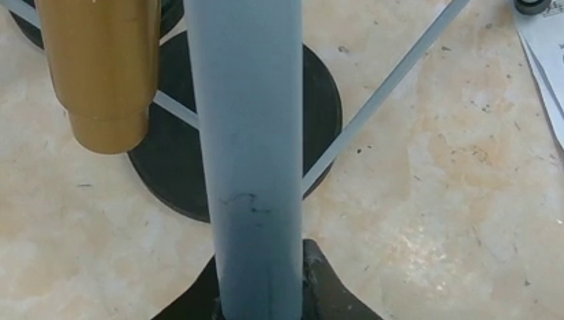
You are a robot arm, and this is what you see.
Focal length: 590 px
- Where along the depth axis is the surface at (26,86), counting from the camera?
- 32.5 centimetres
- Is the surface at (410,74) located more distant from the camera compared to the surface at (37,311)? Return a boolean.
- True
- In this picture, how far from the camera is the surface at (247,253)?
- 8.5 centimetres
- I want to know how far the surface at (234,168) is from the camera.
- 7.8 centimetres
